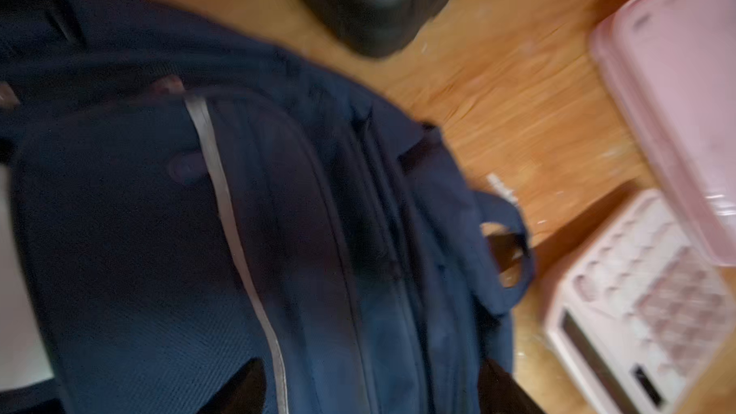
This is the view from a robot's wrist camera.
If this image were spun half a turn, would the gripper appear left of the pink calculator at (641, 311)? Answer: No.
If this photo were rotated 180 degrees, would the pink calculator at (641, 311) end up right of centre? Answer: No.
